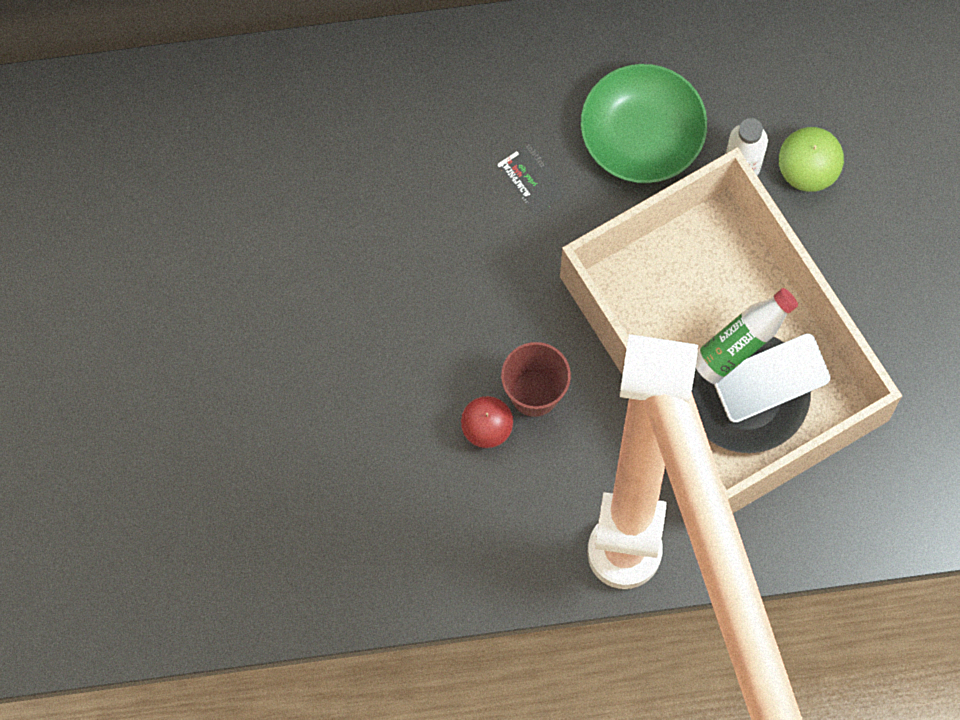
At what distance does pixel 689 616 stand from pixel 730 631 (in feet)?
4.213

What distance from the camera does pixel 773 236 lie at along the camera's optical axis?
12.589 feet

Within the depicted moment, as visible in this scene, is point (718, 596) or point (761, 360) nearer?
point (718, 596)

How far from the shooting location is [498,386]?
384.6 cm

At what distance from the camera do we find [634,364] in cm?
330.0

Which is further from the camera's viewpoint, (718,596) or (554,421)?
(554,421)

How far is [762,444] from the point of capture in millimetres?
3804

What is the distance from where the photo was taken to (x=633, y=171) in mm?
3912

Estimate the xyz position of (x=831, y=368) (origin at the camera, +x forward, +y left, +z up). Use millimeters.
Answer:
(3850, -450, -11)

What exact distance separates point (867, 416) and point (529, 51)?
0.682 m

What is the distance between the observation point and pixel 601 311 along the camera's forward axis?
12.329ft

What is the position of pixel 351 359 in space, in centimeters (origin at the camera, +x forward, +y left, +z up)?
(385.6, 16.5, 0.1)

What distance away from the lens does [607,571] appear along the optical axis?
12.284 feet

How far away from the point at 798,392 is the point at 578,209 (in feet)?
1.238

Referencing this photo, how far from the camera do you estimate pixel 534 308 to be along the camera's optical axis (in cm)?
387.5

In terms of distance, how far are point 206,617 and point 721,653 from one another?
1102 millimetres
